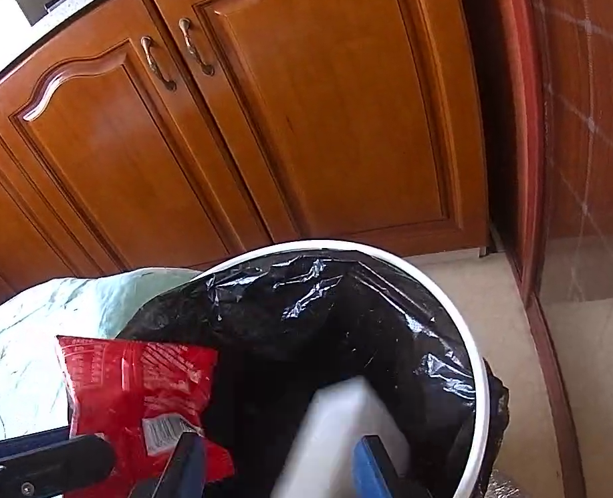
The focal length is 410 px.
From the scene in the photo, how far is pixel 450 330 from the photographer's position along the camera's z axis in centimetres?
16.7

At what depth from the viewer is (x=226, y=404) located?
24.0cm

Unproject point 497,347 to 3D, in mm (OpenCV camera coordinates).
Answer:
(373, 172, 719)

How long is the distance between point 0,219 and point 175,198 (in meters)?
0.52

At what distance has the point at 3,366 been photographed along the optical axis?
312 millimetres

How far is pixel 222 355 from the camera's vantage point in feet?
0.81

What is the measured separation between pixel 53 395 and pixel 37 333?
0.10m

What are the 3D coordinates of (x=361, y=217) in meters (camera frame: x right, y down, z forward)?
(0.112, -0.065, 0.832)

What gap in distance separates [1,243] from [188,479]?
1165 millimetres

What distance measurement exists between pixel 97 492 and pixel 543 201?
26.98 inches

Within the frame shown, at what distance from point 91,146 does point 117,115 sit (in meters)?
0.10

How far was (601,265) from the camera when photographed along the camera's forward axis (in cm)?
39.4

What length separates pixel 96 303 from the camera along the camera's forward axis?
32.3 cm

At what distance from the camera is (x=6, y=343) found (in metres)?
0.34

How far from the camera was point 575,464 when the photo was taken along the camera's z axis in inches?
17.79

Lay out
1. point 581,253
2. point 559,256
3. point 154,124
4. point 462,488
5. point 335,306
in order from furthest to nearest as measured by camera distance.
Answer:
point 154,124 > point 559,256 > point 581,253 > point 335,306 > point 462,488

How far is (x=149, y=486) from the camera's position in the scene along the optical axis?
0.256 ft

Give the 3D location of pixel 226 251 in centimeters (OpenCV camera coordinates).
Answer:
(-17.7, 0.2, 90.8)

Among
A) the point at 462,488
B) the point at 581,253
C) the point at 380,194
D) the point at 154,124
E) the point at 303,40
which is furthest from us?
the point at 380,194

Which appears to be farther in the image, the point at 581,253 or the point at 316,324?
the point at 581,253

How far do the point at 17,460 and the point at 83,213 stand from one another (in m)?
0.87

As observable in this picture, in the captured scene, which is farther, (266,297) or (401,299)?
(266,297)

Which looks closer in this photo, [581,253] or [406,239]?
[581,253]
